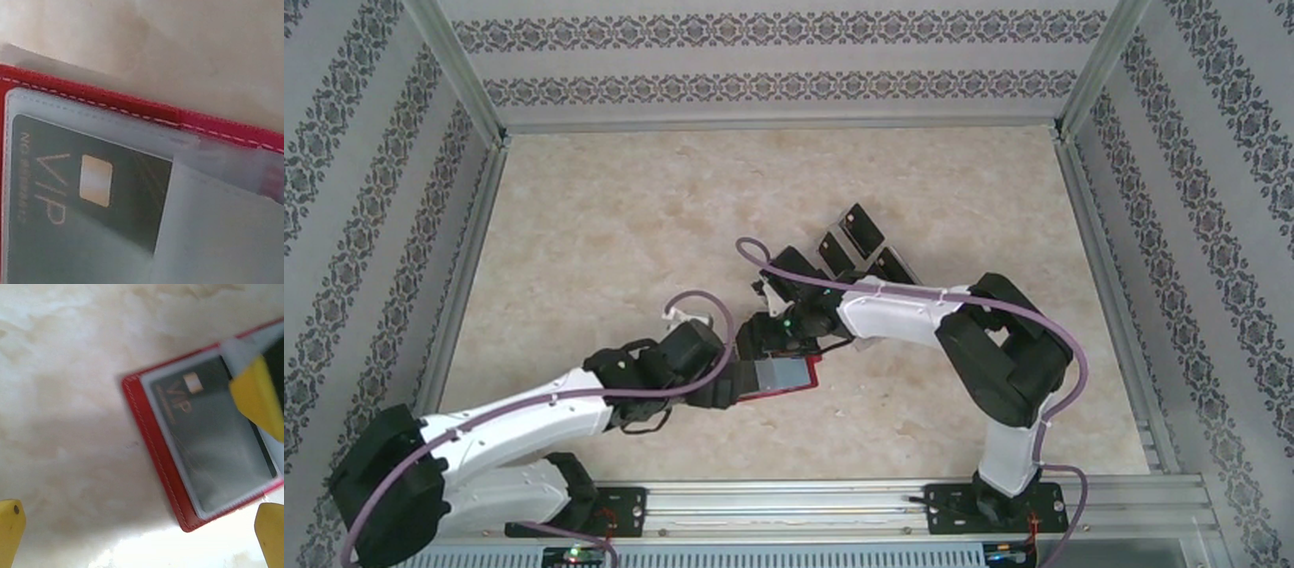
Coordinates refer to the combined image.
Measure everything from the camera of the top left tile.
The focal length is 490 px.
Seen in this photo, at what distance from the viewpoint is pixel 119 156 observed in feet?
0.350

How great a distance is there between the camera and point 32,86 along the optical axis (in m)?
0.124

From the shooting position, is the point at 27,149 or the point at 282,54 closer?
the point at 282,54

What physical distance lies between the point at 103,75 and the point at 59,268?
5.0 centimetres

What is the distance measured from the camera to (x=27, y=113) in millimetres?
119

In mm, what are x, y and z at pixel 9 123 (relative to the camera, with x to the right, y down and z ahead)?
(-34, -5, 124)

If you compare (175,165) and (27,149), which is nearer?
(175,165)

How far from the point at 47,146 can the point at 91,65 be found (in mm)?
22

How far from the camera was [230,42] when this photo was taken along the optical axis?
0.097m

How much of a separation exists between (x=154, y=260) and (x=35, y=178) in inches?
1.50

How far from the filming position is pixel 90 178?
0.112 m

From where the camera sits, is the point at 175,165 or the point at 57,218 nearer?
the point at 175,165

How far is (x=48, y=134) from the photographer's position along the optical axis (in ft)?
0.384

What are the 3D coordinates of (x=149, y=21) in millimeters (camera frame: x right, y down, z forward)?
(2, -26, 105)

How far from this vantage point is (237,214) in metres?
0.094

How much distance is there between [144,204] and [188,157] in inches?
0.60

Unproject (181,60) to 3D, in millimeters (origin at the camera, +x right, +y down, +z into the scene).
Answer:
(8, -17, 103)

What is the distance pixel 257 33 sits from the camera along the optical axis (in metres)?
0.093

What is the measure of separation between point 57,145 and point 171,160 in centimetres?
3.1

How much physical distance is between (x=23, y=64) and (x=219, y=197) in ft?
0.214

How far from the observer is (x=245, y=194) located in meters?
0.093
